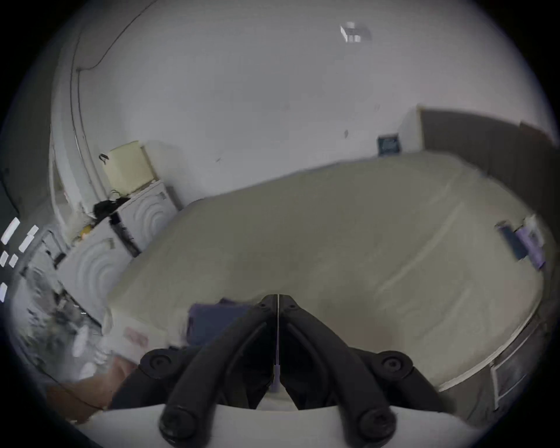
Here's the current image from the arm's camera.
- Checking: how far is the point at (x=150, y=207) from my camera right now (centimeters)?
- 108.8 centimeters
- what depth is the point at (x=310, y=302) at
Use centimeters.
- 29.7 centimeters
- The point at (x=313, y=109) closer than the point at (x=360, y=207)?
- Nope
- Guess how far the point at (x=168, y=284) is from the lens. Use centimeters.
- 47.7 centimeters
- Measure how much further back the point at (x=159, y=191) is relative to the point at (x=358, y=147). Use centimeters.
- 20.6 centimeters
